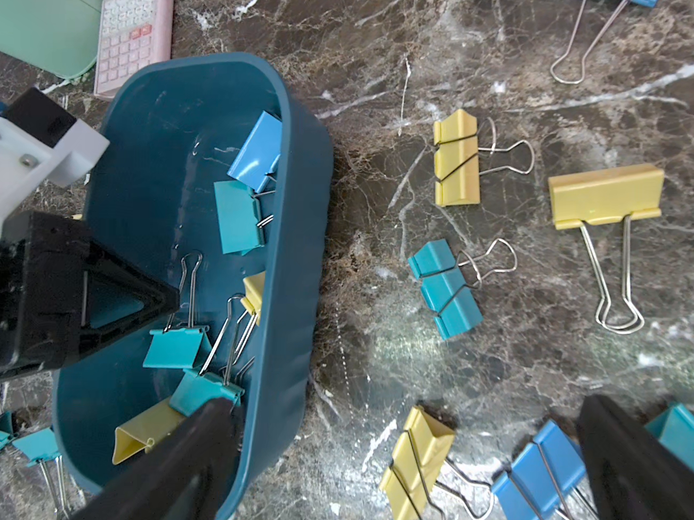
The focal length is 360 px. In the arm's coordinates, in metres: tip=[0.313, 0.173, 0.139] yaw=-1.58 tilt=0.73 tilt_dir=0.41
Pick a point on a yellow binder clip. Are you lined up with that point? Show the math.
Yellow binder clip: pixel (613, 195)
Where the gripper would land if lowered straight down: (475, 348)
Offset right in the image ~ 0.075 m
Offset up in the image ~ 0.077 m
Image right, in the arm's axes = (cos(yaw), sin(yaw)) = (cos(-1.58), sin(-1.58)) = (-0.009, -1.000)
Image up, in the arm's axes = (-sin(yaw), cos(yaw)) = (1.000, -0.009)
Move = offset right * image right + offset up * image up = 0.075 * (-0.009, -1.000) + 0.077 * (1.000, -0.009) = (0.076, -0.076) m
Goal = tip + move = (0.313, 0.173) + (0.076, -0.076) = (0.389, 0.097) m
Distance to move = sqrt(0.076**2 + (-0.076)**2) = 0.107 m
Lined up (within 0.02 m)? 0.107 >= 0.02, so no
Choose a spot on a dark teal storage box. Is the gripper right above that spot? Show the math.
Dark teal storage box: pixel (183, 113)
Where the gripper would land if lowered straight down: (475, 348)
Offset right in the image ~ -0.208 m
Offset up in the image ~ 0.152 m
Image right, in the arm's axes = (cos(yaw), sin(yaw)) = (cos(-1.58), sin(-1.58)) = (-0.009, -1.000)
Image up, in the arm's axes = (-sin(yaw), cos(yaw)) = (1.000, -0.009)
Move = offset right * image right + offset up * image up = -0.208 * (-0.009, -1.000) + 0.152 * (1.000, -0.009) = (0.154, 0.207) m
Goal = tip + move = (0.313, 0.173) + (0.154, 0.207) = (0.467, 0.380) m
Distance to move = sqrt(0.154**2 + 0.207**2) = 0.258 m
Lined up (within 0.02 m)? 0.258 >= 0.02, so no
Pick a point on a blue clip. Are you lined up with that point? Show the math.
Blue clip: pixel (254, 166)
Where the gripper would land if lowered straight down: (475, 348)
Offset right in the image ~ -0.150 m
Offset up in the image ~ 0.111 m
Image right, in the arm's axes = (cos(yaw), sin(yaw)) = (cos(-1.58), sin(-1.58)) = (-0.009, -1.000)
Image up, in the arm's axes = (-sin(yaw), cos(yaw)) = (1.000, -0.009)
Move = offset right * image right + offset up * image up = -0.150 * (-0.009, -1.000) + 0.111 * (1.000, -0.009) = (0.112, 0.149) m
Goal = tip + move = (0.313, 0.173) + (0.112, 0.149) = (0.425, 0.322) m
Distance to move = sqrt(0.112**2 + 0.149**2) = 0.186 m
Lined up (within 0.02 m)? 0.186 >= 0.02, so no
